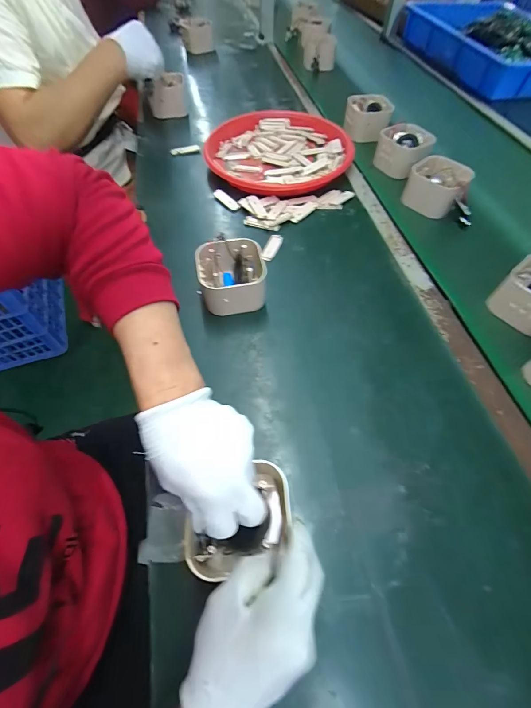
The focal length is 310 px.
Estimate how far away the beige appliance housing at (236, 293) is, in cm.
44.2
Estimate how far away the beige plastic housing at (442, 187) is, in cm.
56.2
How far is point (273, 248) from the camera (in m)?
0.511
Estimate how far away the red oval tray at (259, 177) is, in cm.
64.4
